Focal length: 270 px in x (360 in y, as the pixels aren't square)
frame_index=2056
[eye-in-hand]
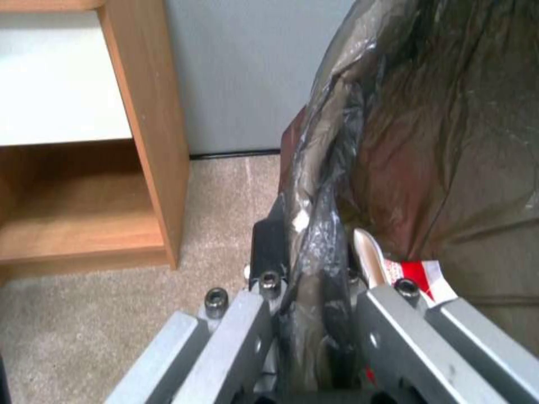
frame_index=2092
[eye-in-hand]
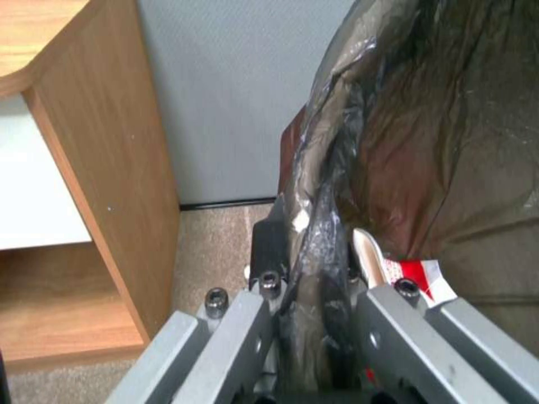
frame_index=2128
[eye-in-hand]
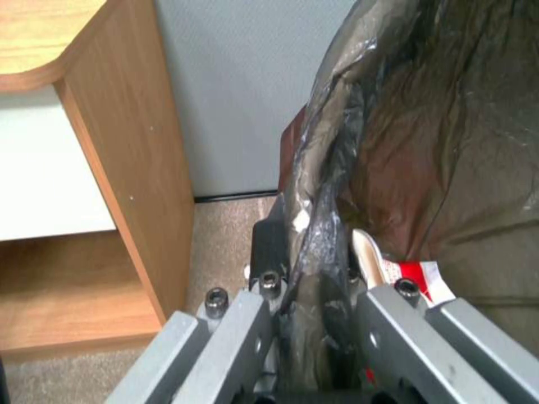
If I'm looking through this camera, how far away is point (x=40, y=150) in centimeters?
27.9 centimeters
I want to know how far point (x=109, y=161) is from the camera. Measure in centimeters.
31.7 centimeters
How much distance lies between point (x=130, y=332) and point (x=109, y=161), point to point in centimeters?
30.4 centimeters
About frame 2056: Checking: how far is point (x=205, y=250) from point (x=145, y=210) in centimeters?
17.4 centimeters
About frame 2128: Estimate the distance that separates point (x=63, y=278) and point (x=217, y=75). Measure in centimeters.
45.8 centimeters
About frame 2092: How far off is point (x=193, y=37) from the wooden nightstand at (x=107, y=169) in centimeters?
24.7 centimeters
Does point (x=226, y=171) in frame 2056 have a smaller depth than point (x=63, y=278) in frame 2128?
no
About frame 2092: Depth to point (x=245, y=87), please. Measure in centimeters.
56.9 centimeters
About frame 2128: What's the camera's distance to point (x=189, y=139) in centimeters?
65.0 centimeters
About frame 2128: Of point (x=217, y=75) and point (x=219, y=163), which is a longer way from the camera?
point (x=219, y=163)
